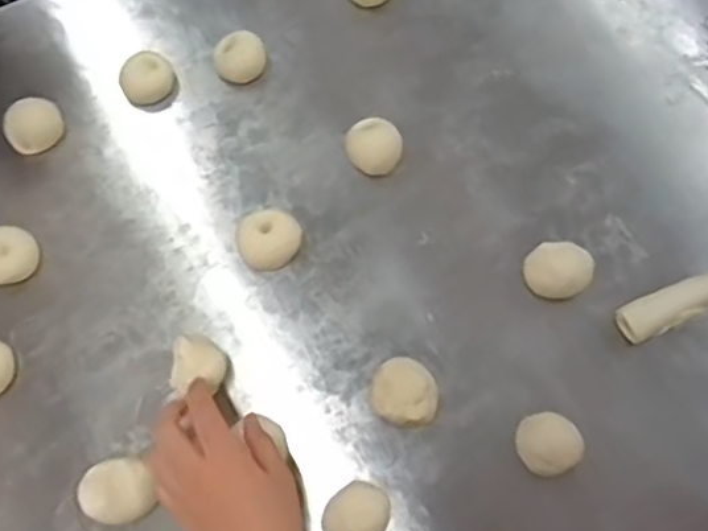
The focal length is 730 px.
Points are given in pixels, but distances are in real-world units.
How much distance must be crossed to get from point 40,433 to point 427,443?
11.92 inches

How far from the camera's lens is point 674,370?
60.0 centimetres

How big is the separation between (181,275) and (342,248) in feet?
0.45

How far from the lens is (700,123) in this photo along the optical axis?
2.181 ft

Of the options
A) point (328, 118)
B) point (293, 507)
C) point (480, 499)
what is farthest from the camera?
point (328, 118)

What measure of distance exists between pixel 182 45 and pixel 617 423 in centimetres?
50.1

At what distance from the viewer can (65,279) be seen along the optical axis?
62.8 centimetres

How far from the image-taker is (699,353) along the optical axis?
604 millimetres

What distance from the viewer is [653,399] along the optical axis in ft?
1.95

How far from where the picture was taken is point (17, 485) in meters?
0.58

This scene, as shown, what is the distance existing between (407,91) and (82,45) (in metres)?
0.31

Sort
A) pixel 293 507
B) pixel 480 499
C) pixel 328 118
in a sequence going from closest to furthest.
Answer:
pixel 293 507 < pixel 480 499 < pixel 328 118

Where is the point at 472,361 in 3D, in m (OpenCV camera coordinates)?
(0.096, 0.074, 0.605)

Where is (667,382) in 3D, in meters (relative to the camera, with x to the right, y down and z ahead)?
(0.251, 0.090, 0.598)

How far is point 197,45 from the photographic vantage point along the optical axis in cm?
67.2

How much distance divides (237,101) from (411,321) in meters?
0.26

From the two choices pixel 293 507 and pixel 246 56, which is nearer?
pixel 293 507

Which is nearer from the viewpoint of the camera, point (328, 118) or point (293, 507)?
point (293, 507)

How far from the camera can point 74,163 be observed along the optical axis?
65.0cm

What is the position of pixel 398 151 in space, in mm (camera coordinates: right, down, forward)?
(39, -104, 639)

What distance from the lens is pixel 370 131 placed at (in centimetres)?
64.3

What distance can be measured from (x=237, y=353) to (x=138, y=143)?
0.21m
